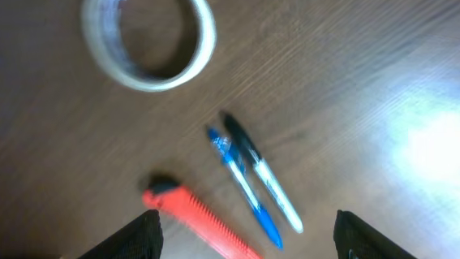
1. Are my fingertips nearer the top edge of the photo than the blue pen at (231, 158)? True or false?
False.
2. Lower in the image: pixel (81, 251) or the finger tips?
Pixel (81, 251).
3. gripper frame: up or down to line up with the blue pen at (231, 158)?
Down.
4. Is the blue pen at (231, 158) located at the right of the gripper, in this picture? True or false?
false
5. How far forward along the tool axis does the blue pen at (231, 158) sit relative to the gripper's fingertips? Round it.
Approx. 14 cm.
